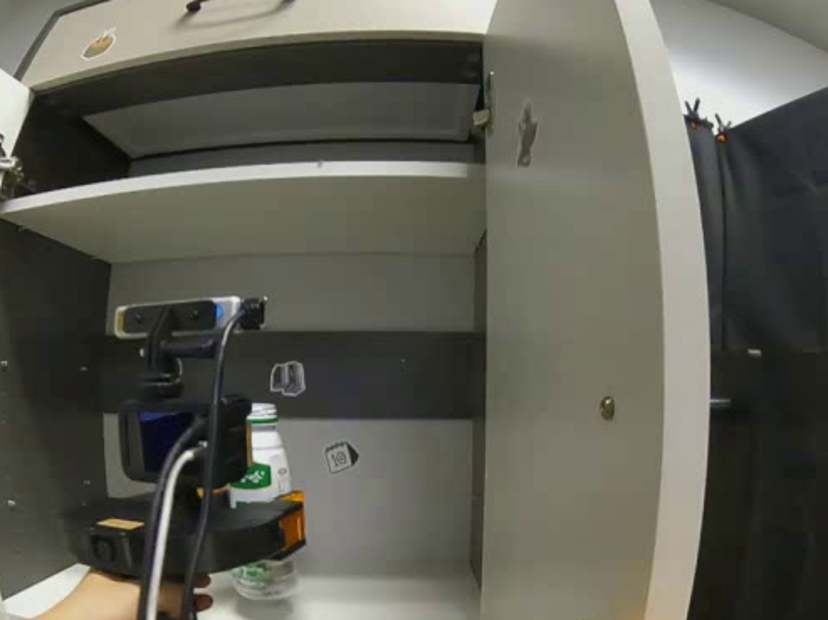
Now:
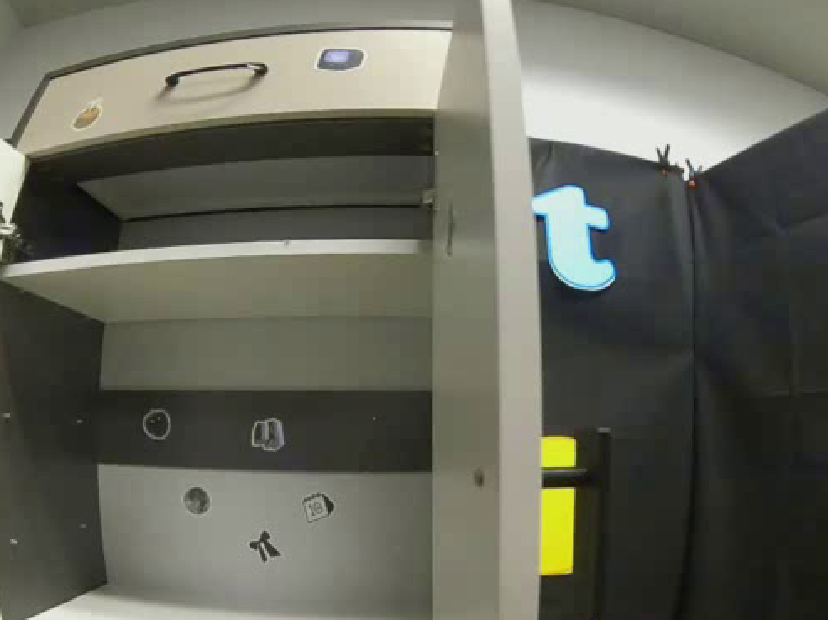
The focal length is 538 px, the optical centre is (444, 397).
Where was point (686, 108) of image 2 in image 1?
[711, 66]
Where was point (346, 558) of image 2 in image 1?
[374, 513]
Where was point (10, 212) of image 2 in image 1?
[12, 145]
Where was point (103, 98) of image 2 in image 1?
[116, 27]
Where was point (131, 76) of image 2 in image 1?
[148, 5]
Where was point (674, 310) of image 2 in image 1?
hidden
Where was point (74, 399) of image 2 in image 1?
[78, 344]
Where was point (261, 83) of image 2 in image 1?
[292, 6]
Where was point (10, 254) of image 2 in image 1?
[10, 189]
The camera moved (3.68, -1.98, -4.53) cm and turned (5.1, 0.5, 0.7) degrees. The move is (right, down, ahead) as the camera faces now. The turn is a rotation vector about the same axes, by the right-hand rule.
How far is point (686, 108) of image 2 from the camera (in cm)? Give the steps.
Match in image 1: (711, 66)
Lens distortion: too large to triangulate
Depth ≈ 133.0 cm
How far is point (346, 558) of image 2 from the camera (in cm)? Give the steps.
Match in image 1: (374, 513)
Lens distortion: too large to triangulate
Depth ≈ 72.1 cm
